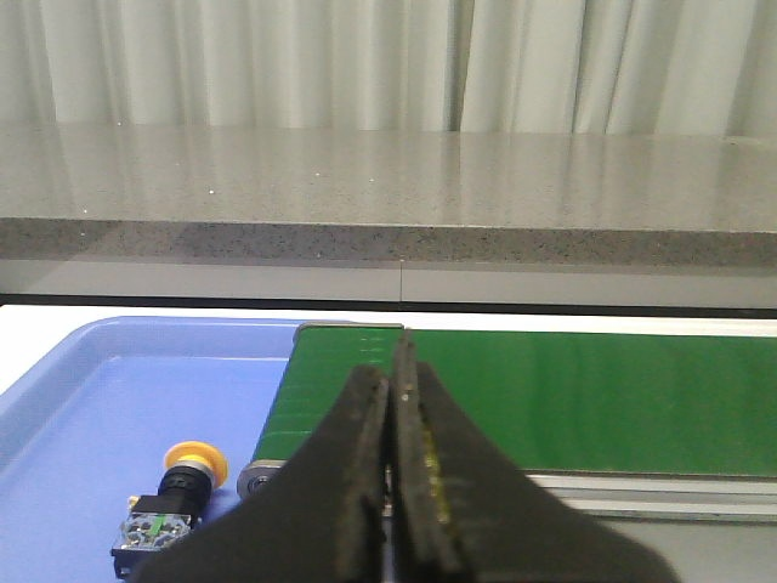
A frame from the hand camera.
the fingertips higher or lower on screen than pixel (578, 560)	Higher
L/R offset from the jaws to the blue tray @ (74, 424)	21.8 centimetres to the left
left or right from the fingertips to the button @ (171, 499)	Left
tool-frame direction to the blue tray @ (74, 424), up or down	Down
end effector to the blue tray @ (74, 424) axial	26.7 centimetres
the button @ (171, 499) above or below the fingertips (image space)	Below
